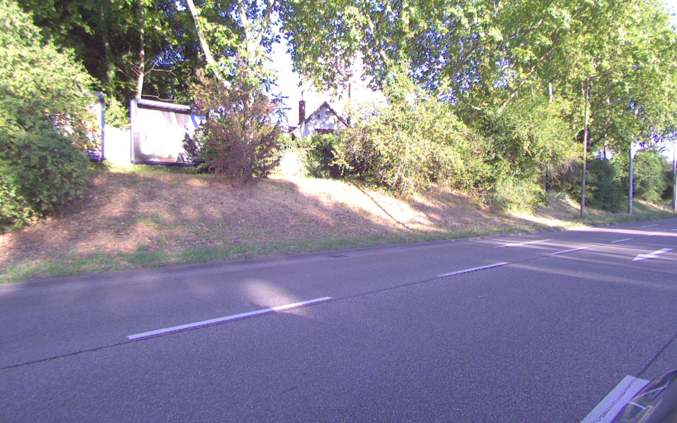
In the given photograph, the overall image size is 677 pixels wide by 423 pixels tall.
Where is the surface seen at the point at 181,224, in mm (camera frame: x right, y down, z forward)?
(-4727, 388, 12073)

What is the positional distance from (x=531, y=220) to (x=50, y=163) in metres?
23.8

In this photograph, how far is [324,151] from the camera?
26259 mm

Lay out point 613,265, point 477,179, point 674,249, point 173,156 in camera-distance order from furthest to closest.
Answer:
point 477,179 > point 173,156 > point 674,249 > point 613,265

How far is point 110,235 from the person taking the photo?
10.4m

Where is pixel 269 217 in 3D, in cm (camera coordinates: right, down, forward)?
(-247, 21, 1438)

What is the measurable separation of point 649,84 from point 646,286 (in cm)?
3674

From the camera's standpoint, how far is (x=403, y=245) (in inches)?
540

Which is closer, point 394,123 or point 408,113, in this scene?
point 408,113

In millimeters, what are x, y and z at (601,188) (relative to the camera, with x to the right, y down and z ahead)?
(24955, -2161, 40737)

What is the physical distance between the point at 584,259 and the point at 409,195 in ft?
37.7

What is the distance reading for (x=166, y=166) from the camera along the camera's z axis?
19571 millimetres

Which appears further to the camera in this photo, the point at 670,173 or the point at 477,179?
the point at 670,173

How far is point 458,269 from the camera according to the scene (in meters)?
9.05

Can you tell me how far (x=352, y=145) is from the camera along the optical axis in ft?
69.2

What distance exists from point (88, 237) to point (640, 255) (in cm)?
1476

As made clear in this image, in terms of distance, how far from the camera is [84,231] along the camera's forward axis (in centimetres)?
1026

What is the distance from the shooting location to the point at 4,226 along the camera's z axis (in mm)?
9310

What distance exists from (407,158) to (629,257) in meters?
8.90

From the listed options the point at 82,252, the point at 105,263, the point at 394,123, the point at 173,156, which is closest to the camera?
the point at 105,263

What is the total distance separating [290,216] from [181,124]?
350 inches

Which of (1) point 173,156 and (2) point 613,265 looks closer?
(2) point 613,265

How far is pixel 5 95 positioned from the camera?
8429mm
